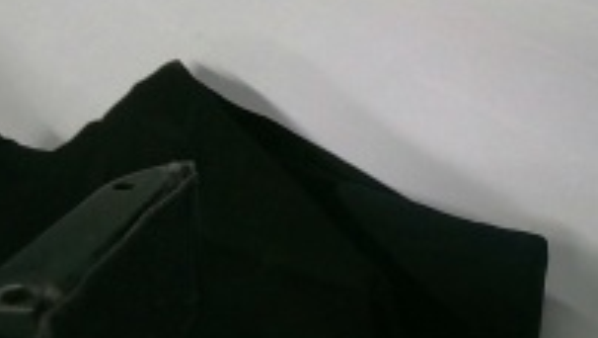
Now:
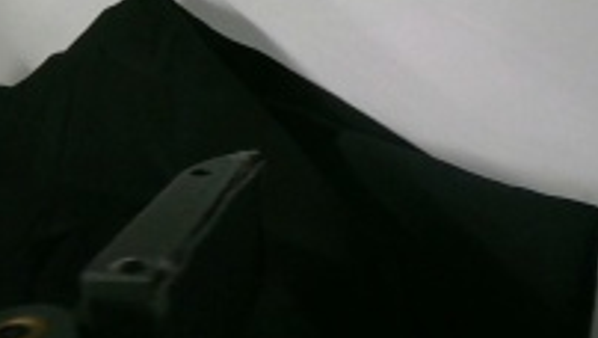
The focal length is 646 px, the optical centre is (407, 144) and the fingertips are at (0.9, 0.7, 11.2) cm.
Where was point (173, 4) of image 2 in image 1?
[192, 78]
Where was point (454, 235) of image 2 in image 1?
[439, 266]
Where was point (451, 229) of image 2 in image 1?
[436, 262]
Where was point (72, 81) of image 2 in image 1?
[109, 145]
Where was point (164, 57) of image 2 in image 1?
[190, 124]
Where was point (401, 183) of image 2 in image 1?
[395, 226]
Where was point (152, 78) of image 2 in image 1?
[174, 142]
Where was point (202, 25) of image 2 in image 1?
[219, 96]
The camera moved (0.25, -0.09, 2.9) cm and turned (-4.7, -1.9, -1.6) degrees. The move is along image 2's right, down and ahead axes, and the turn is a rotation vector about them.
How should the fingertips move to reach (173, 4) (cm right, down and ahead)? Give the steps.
In image 1: (192, 78)
Lens distortion: small
With the camera's turn undone = (192, 78) rotated by (4.7, 1.9, 1.6) degrees = (216, 19)
Disparity in x = 216 - 173 = 43 px
Pixels from centre = 216 - 407 = -191 px
Depth = (focal length · move right - pixels from centre · move ahead) / disparity = (646 · 0.25 - (-191) · 2.9) / 43 = (161.5 - (-553.9)) / 43 = 715.4 / 43 = 16.6 cm
Right of the camera = (x - centre x) · depth / focal length = (173 - 407) · 16.6 / 646 = -6.0 cm
Down from the camera = (y - centre y) · depth / focal length = (4 - 144) · 16.6 / 646 = -3.6 cm
From the fingertips = (right, down, depth) - fingertips = (-6.0, -3.6, 16.6) - (0.9, 0.7, 11.2) = (-6.9, -4.3, 5.4) cm
Between the fingers? no
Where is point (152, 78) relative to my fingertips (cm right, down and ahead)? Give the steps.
In image 1: (174, 142)
Lens distortion: small
With the camera's turn undone = (174, 142) rotated by (4.7, 1.9, 1.6) degrees = (198, 83)
Disparity in x = 198 - 152 = 46 px
Pixels from centre = 198 - 407 = -209 px
Depth = (focal length · move right - pixels from centre · move ahead) / disparity = (646 · 0.25 - (-209) · 2.9) / 46 = (161.5 - (-606.1)) / 46 = 767.6 / 46 = 16.7 cm
Right of the camera = (x - centre x) · depth / focal length = (152 - 407) · 16.7 / 646 = -6.6 cm
Down from the camera = (y - centre y) · depth / focal length = (78 - 144) · 16.7 / 646 = -1.7 cm
From the fingertips = (right, down, depth) - fingertips = (-6.6, -1.7, 16.7) - (0.9, 0.7, 11.2) = (-7.5, -2.4, 5.5) cm
Between the fingers? no
